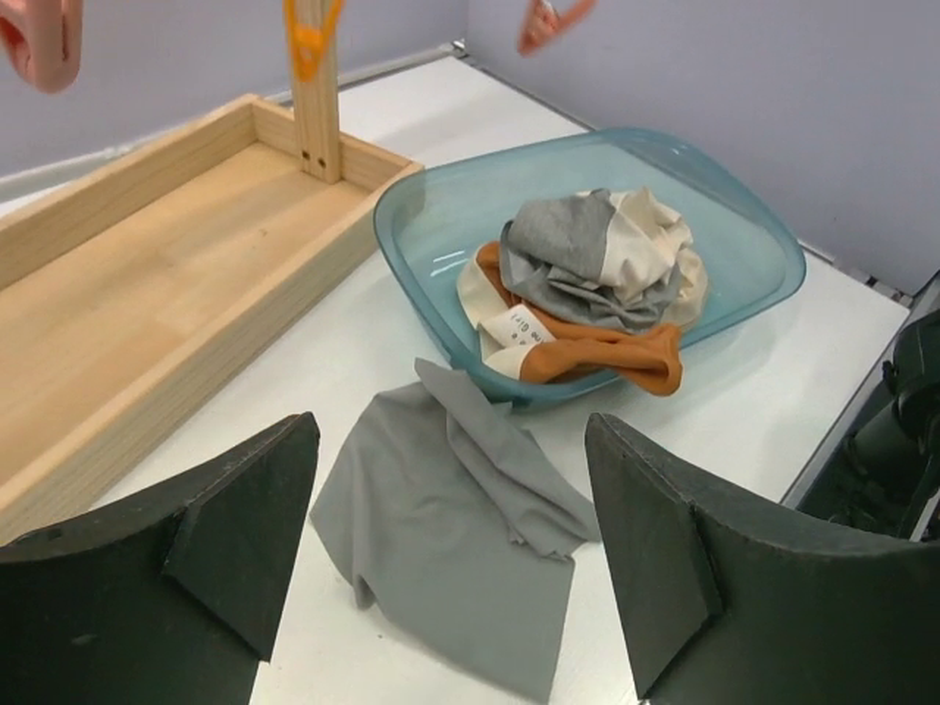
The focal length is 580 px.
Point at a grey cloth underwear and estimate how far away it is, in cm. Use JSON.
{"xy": [451, 528], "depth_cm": 39.5}
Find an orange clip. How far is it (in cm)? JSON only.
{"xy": [309, 40], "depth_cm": 50.6}
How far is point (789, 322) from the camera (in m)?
0.564
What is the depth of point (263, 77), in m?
0.731
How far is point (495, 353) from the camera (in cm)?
44.7
